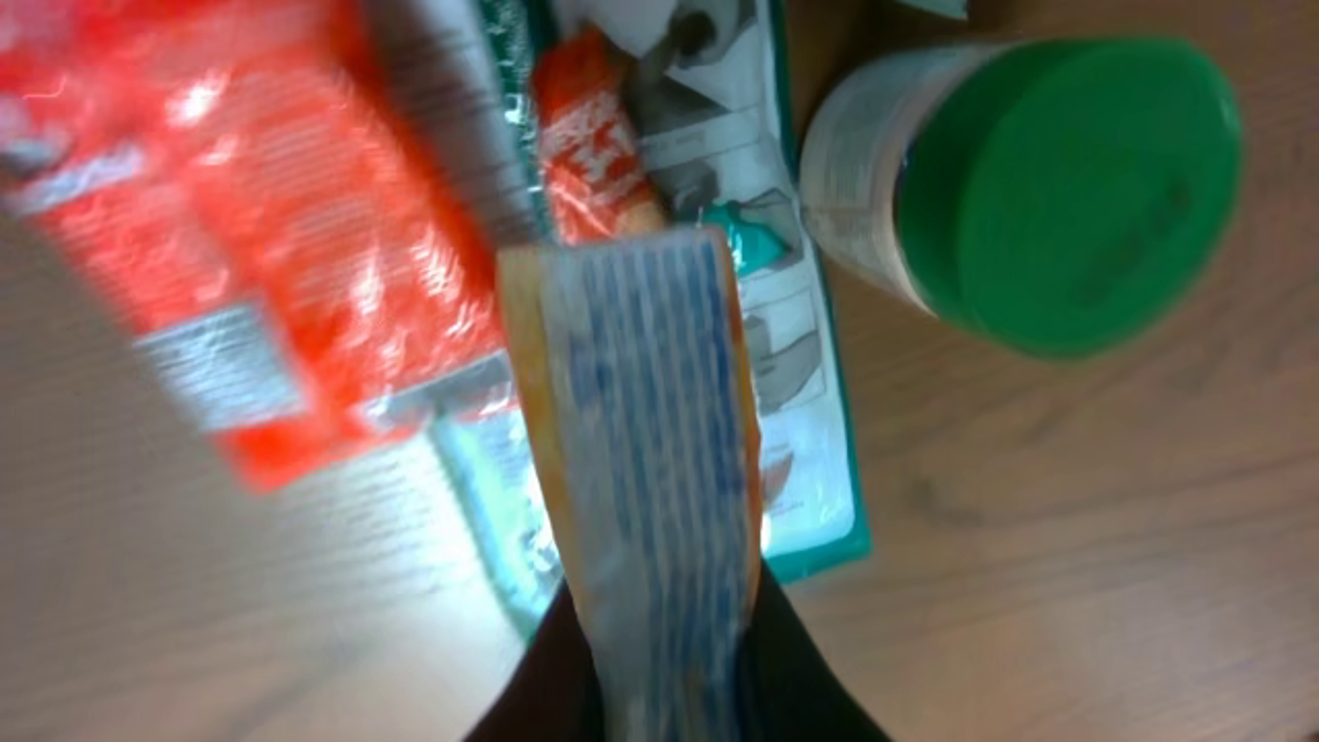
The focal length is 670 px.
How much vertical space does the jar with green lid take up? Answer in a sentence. The jar with green lid rises 3.3 inches from the work surface.
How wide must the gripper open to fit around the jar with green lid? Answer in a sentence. The jar with green lid is approximately 2.5 inches in width.
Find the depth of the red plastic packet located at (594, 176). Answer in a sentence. The red plastic packet located at (594, 176) has a depth from the camera of 6.7 inches.
